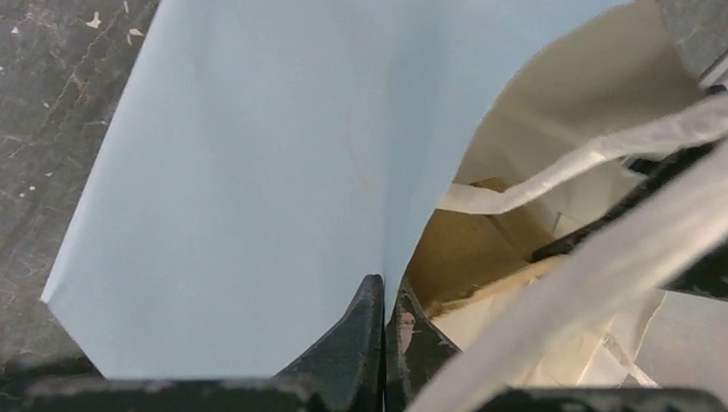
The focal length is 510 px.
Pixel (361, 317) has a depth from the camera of 0.10m.
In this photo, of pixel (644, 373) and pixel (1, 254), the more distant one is pixel (644, 373).
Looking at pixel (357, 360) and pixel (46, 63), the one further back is pixel (46, 63).
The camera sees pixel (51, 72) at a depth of 0.34m.
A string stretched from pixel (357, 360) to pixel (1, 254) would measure 0.35m.
